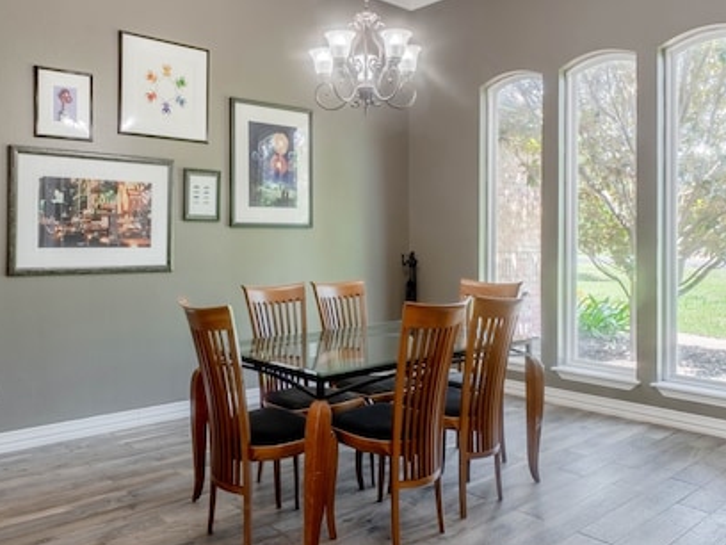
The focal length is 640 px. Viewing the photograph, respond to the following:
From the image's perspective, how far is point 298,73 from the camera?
5.07 m

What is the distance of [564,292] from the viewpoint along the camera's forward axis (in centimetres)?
516

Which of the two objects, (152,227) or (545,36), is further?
(545,36)

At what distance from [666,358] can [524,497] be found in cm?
198

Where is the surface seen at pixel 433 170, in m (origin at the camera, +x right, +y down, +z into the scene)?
(0.62, -0.93, 5.87)

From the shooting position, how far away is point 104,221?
4.00 metres

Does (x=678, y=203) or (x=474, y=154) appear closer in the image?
(x=678, y=203)

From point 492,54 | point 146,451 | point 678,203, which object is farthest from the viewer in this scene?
point 492,54

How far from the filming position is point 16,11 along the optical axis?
3570mm

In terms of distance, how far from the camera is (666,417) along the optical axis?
463cm

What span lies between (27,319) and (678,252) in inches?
168

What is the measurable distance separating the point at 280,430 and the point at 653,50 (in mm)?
3689

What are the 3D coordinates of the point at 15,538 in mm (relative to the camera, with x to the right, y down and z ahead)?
(-1465, 1117, 2656)

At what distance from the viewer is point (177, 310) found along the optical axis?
4462 millimetres

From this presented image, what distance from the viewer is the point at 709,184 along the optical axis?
445 centimetres

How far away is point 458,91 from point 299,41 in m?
1.48

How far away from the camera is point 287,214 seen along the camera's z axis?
5.06m

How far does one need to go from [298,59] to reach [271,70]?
0.30 m

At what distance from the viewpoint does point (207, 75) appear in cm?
448

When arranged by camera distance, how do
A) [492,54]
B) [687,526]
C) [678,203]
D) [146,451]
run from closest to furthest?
1. [687,526]
2. [146,451]
3. [678,203]
4. [492,54]

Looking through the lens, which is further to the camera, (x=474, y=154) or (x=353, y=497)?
(x=474, y=154)

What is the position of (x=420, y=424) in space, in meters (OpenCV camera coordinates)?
(0.23, 0.62, 2.71)

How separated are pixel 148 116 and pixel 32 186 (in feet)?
3.00
